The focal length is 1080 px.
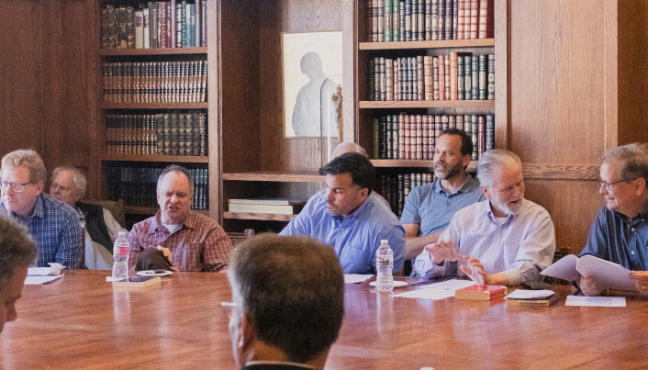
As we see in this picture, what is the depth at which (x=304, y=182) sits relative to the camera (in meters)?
7.72

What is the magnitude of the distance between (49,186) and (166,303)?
369 cm

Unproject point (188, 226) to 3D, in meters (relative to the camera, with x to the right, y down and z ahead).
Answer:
(-0.70, 0.21, 5.59)

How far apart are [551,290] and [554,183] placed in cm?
215

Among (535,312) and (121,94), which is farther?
(121,94)

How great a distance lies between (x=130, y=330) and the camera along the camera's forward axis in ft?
12.9

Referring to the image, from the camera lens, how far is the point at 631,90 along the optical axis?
21.4 feet

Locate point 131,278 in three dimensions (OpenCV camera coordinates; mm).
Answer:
(-896, 436, 5040)

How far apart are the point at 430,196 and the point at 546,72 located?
103cm

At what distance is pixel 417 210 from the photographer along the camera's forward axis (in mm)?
6803

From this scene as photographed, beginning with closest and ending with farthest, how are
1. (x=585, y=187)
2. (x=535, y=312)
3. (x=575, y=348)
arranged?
1. (x=575, y=348)
2. (x=535, y=312)
3. (x=585, y=187)

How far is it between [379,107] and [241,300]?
5472mm

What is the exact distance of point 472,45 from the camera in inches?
267

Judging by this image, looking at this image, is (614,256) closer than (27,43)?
Yes

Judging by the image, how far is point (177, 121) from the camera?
306 inches

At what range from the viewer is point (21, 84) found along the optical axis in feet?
25.5

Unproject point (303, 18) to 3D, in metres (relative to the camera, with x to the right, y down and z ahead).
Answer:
(-0.15, -1.18, 7.71)

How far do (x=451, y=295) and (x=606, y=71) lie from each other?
93.9 inches

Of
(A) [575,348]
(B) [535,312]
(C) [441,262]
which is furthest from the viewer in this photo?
(C) [441,262]

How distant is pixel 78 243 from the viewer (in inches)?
227

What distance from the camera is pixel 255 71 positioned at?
7.90 m

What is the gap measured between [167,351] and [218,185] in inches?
161
